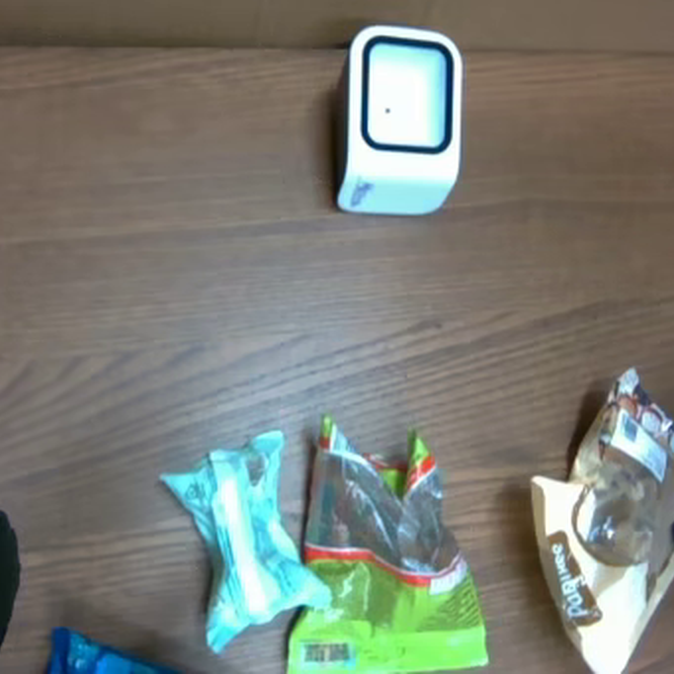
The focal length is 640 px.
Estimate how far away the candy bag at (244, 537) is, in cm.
40.4
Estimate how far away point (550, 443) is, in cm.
52.0
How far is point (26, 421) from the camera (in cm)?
43.3
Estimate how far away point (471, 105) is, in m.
0.59
